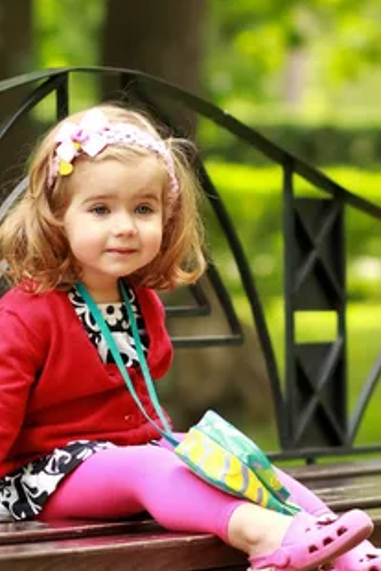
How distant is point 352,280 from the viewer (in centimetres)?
3832

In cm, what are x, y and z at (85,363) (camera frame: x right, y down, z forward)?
(-19, 14, 667)

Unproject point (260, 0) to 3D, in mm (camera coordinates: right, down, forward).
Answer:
(646, -2627, 33492)

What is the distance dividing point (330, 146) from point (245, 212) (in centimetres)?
1410

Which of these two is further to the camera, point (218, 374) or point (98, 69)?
point (218, 374)

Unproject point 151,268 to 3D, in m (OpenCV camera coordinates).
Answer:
(-0.07, -0.03, 7.03)

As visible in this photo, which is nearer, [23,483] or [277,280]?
[23,483]

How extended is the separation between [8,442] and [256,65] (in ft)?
133

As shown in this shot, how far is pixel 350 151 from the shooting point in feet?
174

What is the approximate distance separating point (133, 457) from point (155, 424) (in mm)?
256

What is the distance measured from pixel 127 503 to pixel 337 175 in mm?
37877

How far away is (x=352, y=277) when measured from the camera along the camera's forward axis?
129 feet

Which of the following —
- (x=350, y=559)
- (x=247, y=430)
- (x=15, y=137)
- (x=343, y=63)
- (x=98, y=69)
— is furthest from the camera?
(x=343, y=63)

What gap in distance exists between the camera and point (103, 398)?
6.81m

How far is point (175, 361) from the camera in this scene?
20.9 meters

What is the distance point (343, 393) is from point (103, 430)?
7.91ft

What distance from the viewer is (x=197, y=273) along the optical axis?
280 inches

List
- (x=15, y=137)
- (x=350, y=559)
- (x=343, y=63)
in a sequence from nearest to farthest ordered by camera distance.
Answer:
1. (x=350, y=559)
2. (x=15, y=137)
3. (x=343, y=63)

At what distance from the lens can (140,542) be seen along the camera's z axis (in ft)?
19.8

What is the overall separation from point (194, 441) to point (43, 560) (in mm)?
597

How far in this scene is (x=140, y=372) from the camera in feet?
22.6

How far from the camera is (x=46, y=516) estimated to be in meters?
6.67

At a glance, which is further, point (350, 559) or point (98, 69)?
point (98, 69)
